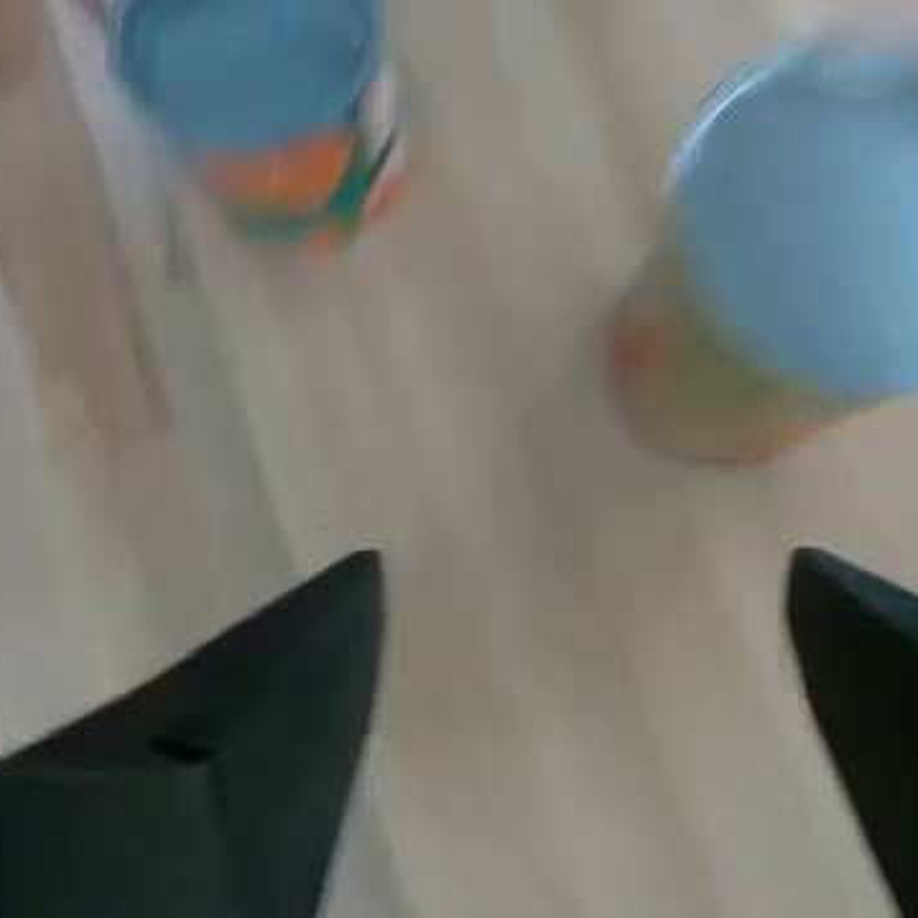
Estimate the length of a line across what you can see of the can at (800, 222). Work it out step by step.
Physical span ≈ 6.4 cm
Edge pixels: (733, 76), (882, 400)
Span in pixels = √((882 − 733)² + (400 − 76)²) = 357 px
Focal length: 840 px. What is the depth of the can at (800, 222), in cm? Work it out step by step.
Depth = focal length × physical span / span in pixels = 840 × 6.4 / 357 = 15.1 cm
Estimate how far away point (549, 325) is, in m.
0.276
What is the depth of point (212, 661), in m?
0.074
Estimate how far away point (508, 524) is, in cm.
26.1
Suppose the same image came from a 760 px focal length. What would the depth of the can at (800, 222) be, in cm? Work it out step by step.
Depth = focal length × physical span / span in pixels = 760 × 6.4 / 357 = 13.6 cm
